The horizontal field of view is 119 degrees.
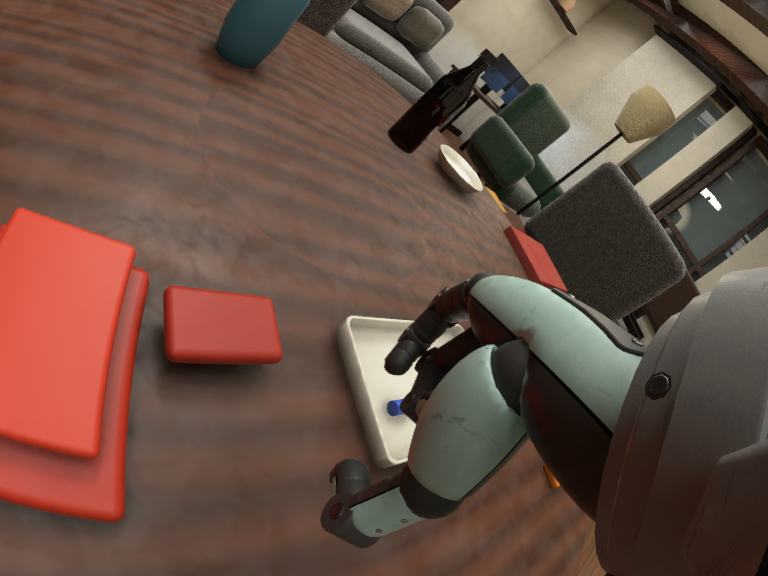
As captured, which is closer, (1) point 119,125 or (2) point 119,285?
(2) point 119,285

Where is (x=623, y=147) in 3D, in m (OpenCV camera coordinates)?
(2.430, -1.425, 3.025)

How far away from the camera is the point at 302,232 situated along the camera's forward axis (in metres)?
0.365

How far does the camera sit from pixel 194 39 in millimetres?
422

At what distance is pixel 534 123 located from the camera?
2630mm

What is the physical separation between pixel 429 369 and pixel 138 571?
19.0 cm

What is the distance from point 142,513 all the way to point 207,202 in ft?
0.826

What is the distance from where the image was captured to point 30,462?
0.345 feet

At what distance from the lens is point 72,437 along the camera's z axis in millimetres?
117

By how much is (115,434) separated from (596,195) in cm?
136.3

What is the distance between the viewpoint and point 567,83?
3710mm

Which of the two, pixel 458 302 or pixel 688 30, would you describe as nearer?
pixel 458 302

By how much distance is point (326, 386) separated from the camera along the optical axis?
28.5 cm

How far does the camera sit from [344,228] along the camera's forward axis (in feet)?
1.373

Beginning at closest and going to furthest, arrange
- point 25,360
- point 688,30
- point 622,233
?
point 25,360 → point 622,233 → point 688,30

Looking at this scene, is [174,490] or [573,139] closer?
[174,490]

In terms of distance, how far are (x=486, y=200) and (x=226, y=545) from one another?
3.010 ft

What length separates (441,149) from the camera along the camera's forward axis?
0.766 meters

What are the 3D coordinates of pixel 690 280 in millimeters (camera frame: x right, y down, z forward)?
(2643, -65, 2428)

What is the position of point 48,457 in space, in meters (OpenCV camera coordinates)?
(-0.163, 0.083, 0.114)

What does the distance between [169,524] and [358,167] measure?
493mm

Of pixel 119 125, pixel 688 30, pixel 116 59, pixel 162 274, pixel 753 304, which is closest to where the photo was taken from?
pixel 753 304

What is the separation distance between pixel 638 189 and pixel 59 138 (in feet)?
12.915
